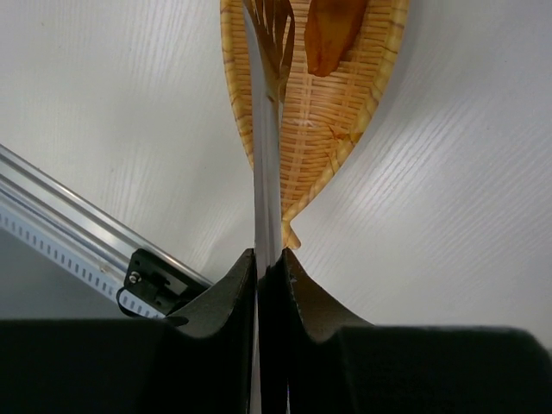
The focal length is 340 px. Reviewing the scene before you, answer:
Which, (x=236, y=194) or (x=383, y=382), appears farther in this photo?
(x=236, y=194)

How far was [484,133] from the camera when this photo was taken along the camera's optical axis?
21.4 centimetres

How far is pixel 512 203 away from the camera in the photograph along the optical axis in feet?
0.747

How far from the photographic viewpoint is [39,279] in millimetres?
474

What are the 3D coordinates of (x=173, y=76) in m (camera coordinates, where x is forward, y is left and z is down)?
(0.267, 0.081, -0.106)

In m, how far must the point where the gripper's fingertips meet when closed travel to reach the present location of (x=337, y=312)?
0.070

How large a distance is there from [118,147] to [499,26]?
308 mm

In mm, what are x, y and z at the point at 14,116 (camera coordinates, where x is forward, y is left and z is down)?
(345, 271, -96)

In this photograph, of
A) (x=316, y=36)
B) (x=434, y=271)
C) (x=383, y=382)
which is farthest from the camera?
(x=434, y=271)

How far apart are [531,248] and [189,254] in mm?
297

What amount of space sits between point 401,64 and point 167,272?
0.983 ft

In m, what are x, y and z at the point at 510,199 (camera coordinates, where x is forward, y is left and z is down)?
(0.227, -0.159, -0.007)

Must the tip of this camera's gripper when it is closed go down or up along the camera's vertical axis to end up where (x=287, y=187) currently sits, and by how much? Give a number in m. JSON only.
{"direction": "up", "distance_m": 0.035}

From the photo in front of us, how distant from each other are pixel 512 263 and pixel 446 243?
0.157 ft

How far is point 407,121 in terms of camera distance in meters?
0.226

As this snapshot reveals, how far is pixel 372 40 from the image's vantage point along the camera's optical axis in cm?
19.2

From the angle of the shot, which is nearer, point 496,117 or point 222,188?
point 496,117

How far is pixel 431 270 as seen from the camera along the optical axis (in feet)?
0.887

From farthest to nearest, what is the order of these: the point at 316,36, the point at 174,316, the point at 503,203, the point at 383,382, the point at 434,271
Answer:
the point at 434,271 > the point at 503,203 > the point at 316,36 > the point at 174,316 > the point at 383,382

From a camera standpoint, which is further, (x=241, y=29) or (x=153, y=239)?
(x=153, y=239)

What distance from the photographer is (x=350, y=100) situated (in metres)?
0.209

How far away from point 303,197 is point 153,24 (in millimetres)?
174

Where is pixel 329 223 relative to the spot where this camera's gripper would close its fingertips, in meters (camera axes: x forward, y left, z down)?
(0.133, -0.048, -0.009)

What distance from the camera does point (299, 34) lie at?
213mm

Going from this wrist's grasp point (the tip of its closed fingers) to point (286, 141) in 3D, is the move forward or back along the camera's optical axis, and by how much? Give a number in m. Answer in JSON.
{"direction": "forward", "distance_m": 0.083}

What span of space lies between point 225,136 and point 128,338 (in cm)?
25.5

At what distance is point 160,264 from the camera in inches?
14.53
